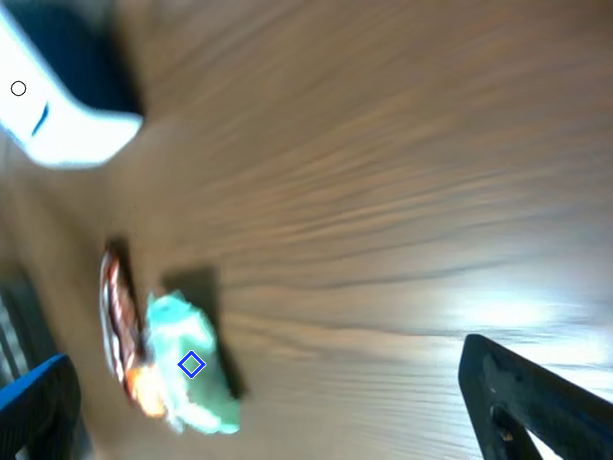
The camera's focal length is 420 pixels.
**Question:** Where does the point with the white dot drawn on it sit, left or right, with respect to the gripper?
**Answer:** left

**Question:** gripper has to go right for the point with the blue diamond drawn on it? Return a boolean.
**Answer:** false

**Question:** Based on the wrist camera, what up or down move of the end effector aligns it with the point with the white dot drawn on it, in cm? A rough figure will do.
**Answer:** 4 cm up

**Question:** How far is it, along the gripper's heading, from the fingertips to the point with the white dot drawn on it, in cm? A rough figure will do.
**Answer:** 24 cm

